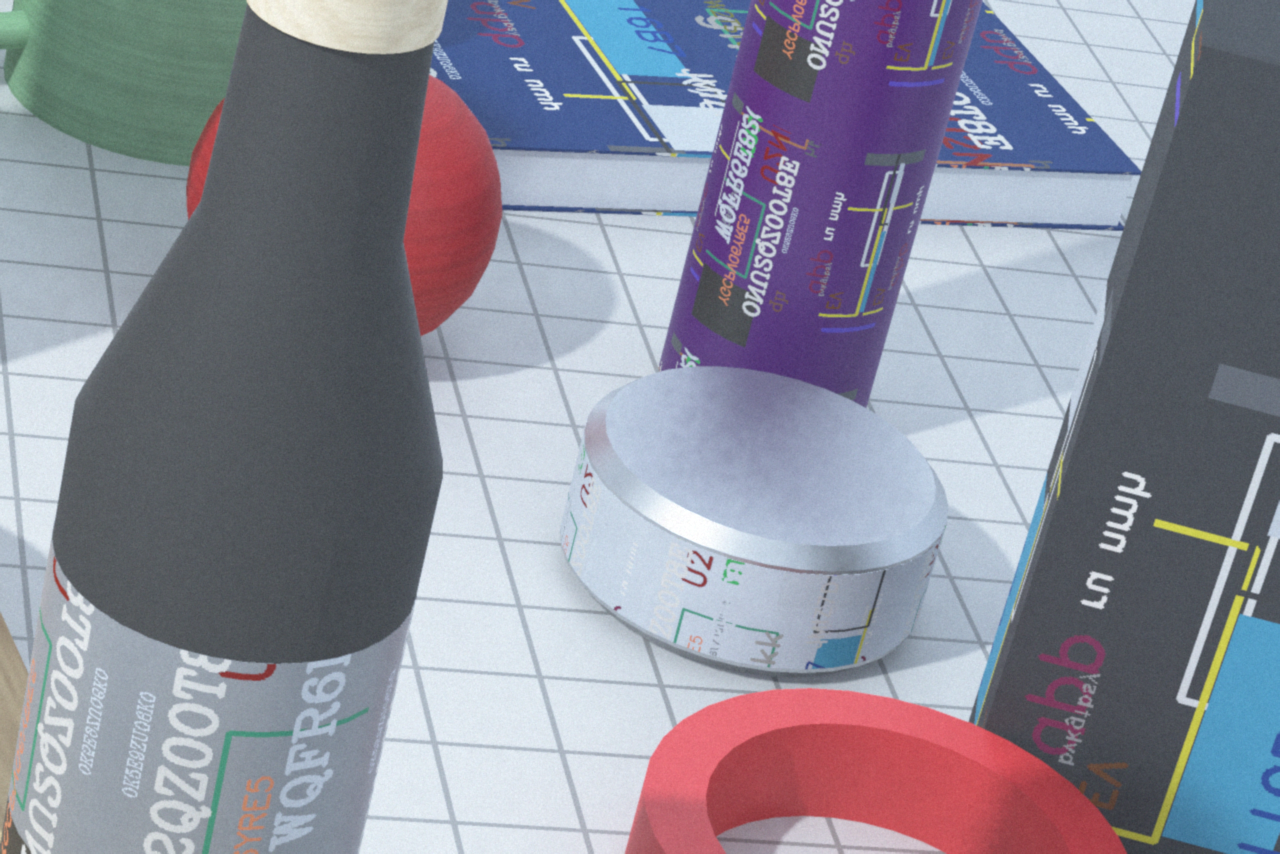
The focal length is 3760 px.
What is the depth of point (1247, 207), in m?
0.729
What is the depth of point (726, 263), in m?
0.906
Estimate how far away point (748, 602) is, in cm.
82.2
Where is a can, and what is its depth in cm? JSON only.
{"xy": [753, 521], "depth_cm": 82.3}
